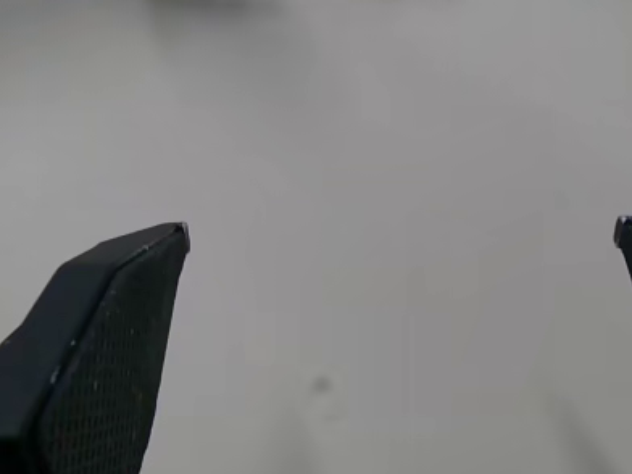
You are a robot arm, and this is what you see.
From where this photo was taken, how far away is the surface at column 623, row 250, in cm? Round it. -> Close to 10 cm.
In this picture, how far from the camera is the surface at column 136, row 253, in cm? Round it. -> Looks like 8 cm.
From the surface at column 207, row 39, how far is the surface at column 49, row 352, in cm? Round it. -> 26 cm
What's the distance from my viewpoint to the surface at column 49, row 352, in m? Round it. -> The depth is 0.07 m.
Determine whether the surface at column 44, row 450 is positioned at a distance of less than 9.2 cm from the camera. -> yes
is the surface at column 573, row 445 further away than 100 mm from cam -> yes
